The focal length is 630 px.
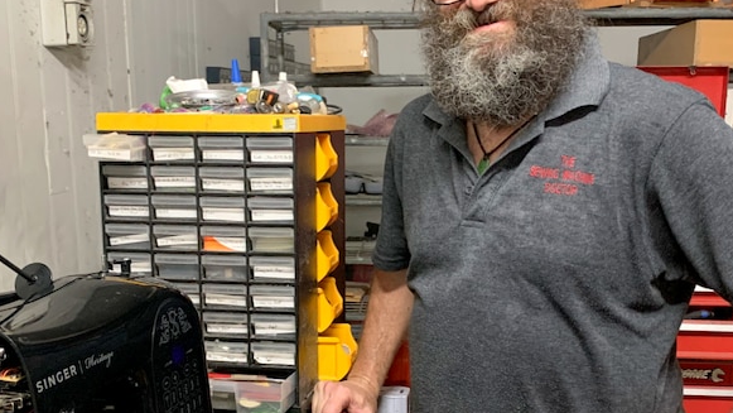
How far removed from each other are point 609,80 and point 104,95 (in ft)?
4.58

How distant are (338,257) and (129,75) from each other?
0.89 metres

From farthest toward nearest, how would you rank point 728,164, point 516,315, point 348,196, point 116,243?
point 348,196, point 116,243, point 516,315, point 728,164

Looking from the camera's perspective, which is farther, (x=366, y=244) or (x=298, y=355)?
(x=366, y=244)

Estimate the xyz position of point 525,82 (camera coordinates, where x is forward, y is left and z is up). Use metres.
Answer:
(1.01, -0.26, 0.20)

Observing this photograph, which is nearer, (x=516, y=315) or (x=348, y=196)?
(x=516, y=315)

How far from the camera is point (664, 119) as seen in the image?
89 centimetres

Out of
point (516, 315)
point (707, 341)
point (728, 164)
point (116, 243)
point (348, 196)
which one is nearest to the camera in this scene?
point (728, 164)

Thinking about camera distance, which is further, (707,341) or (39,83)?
(707,341)

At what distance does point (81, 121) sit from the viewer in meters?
1.69

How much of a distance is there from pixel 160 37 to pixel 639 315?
174 cm

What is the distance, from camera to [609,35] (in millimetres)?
3806

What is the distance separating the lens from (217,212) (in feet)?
4.32

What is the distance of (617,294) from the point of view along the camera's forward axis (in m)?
0.94

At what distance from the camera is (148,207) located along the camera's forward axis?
51.5 inches

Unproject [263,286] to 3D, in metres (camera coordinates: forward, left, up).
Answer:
(1.33, 0.22, -0.17)

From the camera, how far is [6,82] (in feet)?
4.64

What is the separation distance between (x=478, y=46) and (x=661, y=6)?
1.80 metres

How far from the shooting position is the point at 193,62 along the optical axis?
2375 millimetres

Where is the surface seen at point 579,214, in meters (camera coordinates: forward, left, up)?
(0.95, -0.32, -0.01)

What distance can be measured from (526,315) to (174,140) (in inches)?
30.2

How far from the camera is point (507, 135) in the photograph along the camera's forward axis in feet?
3.51

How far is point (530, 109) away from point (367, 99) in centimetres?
308
